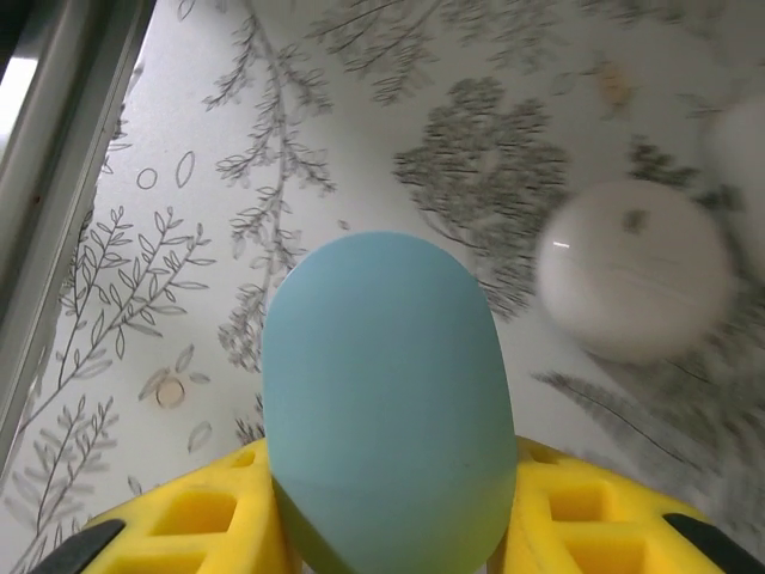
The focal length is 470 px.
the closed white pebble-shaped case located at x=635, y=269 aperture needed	0.049 m
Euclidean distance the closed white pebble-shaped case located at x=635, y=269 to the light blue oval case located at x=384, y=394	0.078 m
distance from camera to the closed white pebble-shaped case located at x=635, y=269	0.115 m
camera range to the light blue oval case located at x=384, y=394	0.073 m
